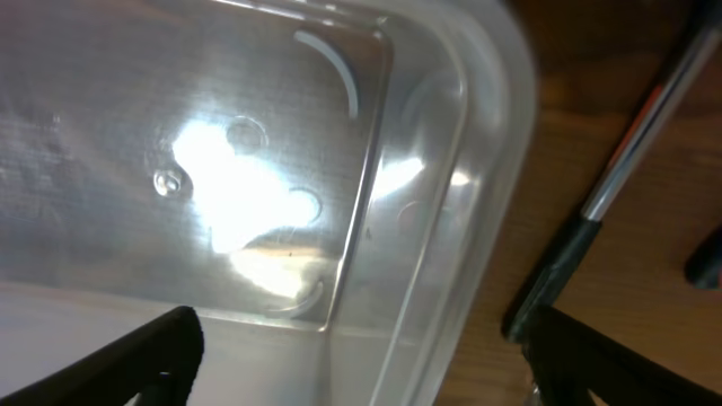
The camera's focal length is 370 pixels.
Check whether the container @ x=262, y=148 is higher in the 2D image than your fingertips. yes
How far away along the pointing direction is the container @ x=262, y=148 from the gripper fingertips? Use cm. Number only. 8.2
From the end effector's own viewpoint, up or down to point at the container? up
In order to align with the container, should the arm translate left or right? left
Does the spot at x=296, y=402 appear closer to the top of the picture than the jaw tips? no
